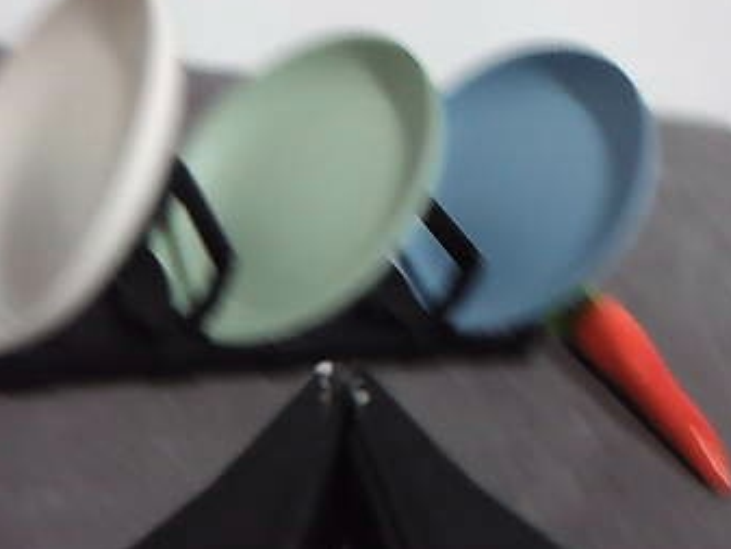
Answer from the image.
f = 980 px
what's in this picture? three plates, one off-white, one green and one blue, stand in a black rack on a dark grey surface, with a red chili pepper on the right and a black gripper in front.
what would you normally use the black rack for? it's for holding plates upright, to dry or store them.
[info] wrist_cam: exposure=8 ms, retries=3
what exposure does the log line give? 8 ms
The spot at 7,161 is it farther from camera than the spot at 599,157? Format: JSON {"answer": false}
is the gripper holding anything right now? no, nothing
